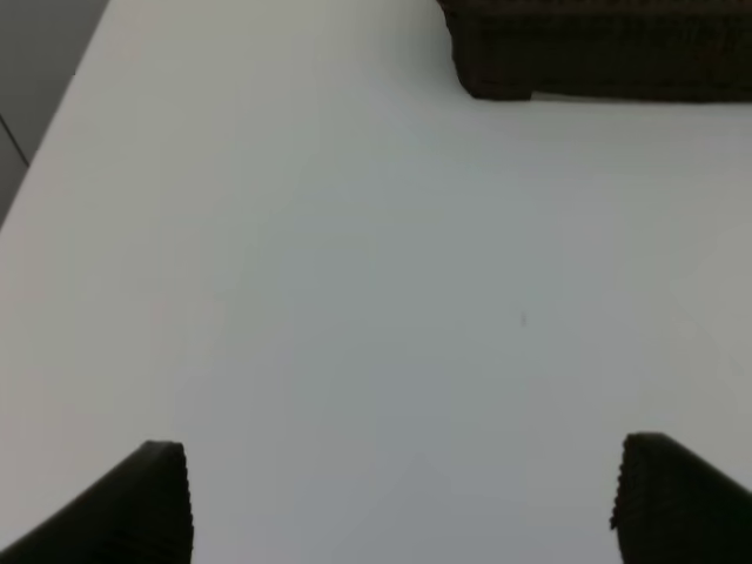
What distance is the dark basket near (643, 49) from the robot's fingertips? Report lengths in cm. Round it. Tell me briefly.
Right now, the dark basket near (643, 49) is 37 cm from the gripper tips.
